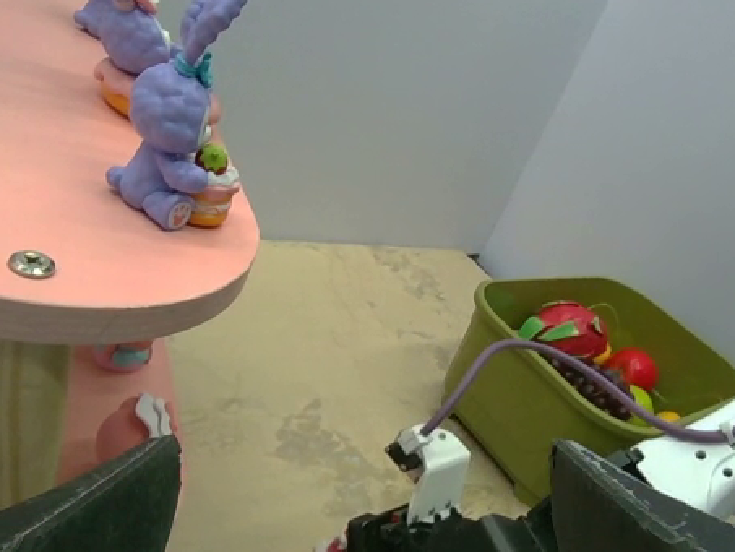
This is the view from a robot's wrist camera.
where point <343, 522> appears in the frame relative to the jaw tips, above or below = below
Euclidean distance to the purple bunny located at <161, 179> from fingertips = 154 millimetres
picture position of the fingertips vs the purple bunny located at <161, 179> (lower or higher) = lower
